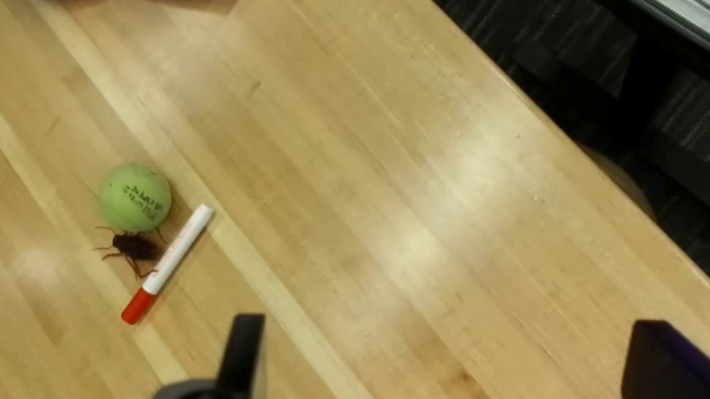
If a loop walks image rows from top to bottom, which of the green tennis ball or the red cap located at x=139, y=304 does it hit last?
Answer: the red cap
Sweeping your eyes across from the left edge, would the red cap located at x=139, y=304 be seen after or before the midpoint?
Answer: before
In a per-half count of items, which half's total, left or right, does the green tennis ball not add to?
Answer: right
